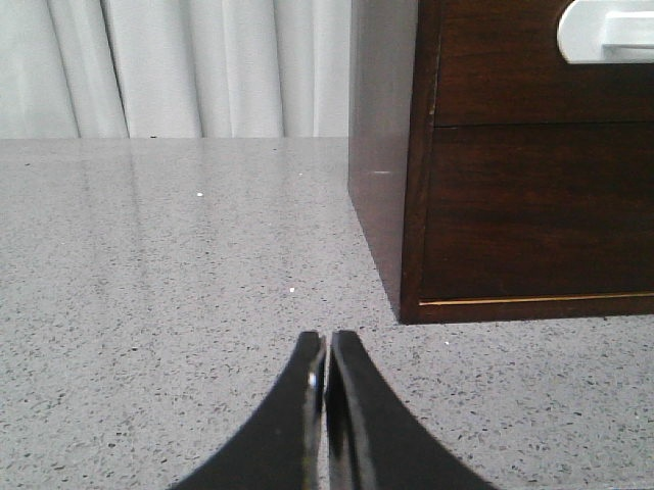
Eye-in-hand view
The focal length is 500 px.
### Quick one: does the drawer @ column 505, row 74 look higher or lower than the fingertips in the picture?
higher

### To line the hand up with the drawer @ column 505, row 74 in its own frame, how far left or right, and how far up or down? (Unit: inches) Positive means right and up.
+3.5, +2.1

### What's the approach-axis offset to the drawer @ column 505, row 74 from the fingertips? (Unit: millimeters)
155

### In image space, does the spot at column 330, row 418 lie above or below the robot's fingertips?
below

